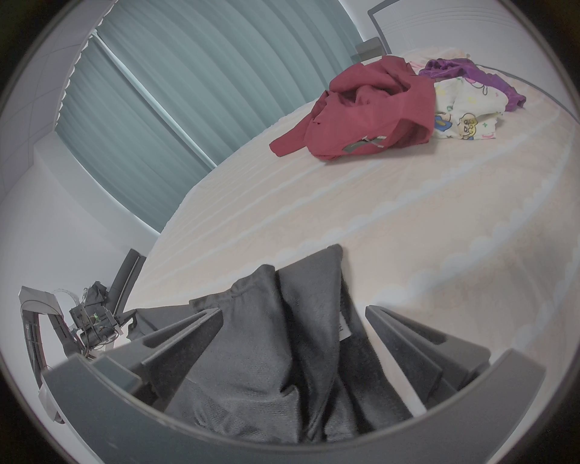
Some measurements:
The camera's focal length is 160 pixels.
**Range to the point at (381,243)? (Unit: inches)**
About 4.9 inches.

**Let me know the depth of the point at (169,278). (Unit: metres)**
About 0.351 metres.

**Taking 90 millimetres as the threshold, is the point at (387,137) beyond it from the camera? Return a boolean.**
True

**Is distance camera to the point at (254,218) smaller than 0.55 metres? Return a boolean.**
True

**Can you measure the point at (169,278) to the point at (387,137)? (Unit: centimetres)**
About 53.8 centimetres.

